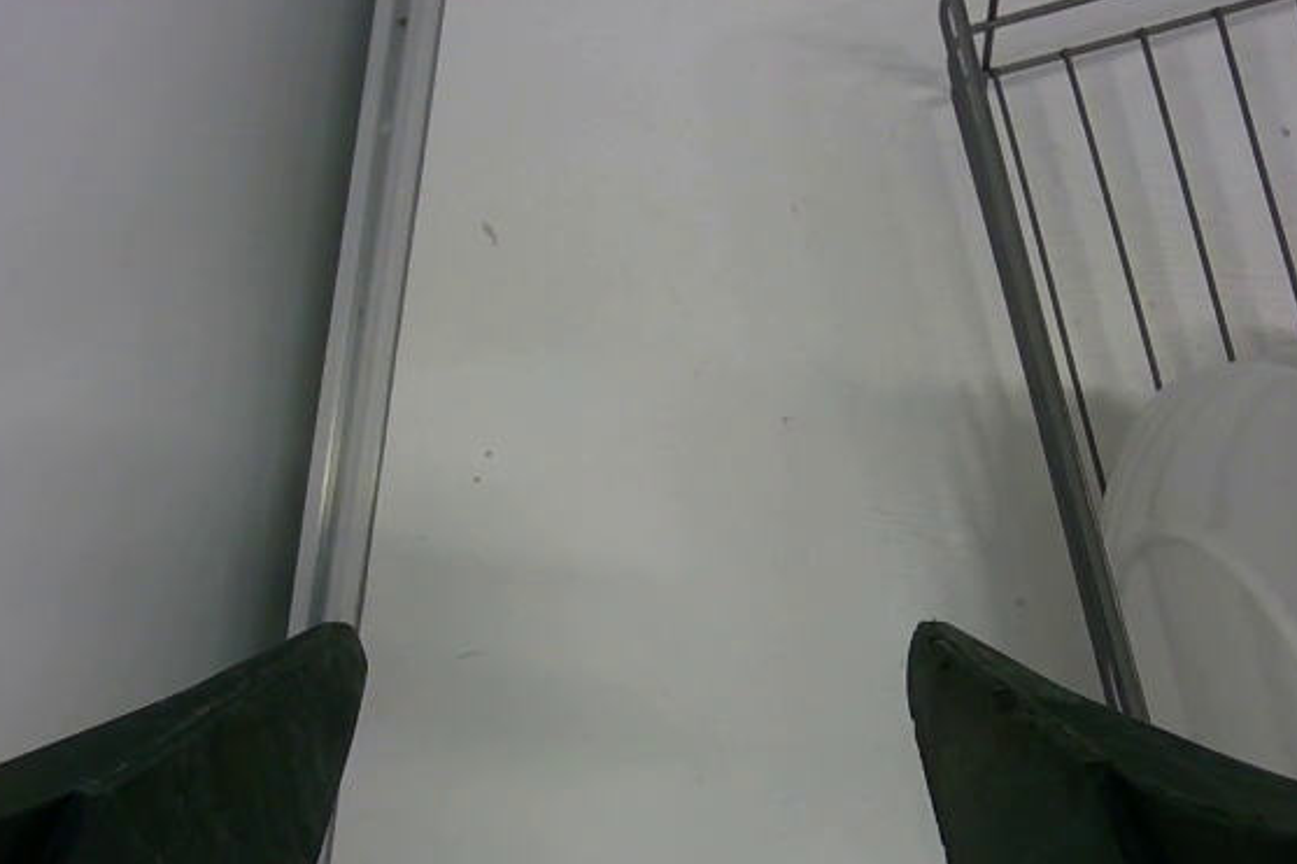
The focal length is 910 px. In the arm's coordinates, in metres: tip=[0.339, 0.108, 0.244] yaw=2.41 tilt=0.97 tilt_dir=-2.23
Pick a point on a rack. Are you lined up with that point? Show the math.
Rack: at (1181, 133)
Where the gripper would land if it went straight down: (712, 622)
Offset right in the image ≈ 0.197 m
Offset up in the image ≈ 0.203 m
Image right, in the arm's axes = (cos(yaw), sin(yaw)) = (cos(2.41), sin(2.41)) = (-0.744, 0.668)
Image up, in the arm's axes = (-sin(yaw), cos(yaw)) = (-0.668, -0.744)
Move = offset right · image right + offset up · image up = 0.197 · (-0.744, 0.668) + 0.203 · (-0.668, -0.744) = (-0.282, -0.019) m
Target = tip + move = (0.339, 0.108) + (-0.282, -0.019) = (0.057, 0.089) m
Length of the move = √((-0.282)² + (-0.019)²) = 0.283 m
Lined up (within 0.02 m)? 0.283 ≥ 0.02, so no
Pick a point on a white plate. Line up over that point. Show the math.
White plate: at (1253, 499)
Where the gripper would land if it went straight down: (712, 622)
Offset right in the image ≈ 0.154 m
Offset up in the image ≈ 0.035 m
Image right, in the arm's axes = (cos(yaw), sin(yaw)) = (cos(2.41), sin(2.41)) = (-0.744, 0.668)
Image up, in the arm's axes = (-sin(yaw), cos(yaw)) = (-0.668, -0.744)
Move = offset right · image right + offset up · image up = 0.154 · (-0.744, 0.668) + 0.035 · (-0.668, -0.744) = (-0.138, 0.077) m
Target = tip + move = (0.339, 0.108) + (-0.138, 0.077) = (0.201, 0.185) m
Length of the move = √((-0.138)² + 0.077²) = 0.158 m
Lined up to begin with (within 0.02 m)? 0.158 ≥ 0.02, so no
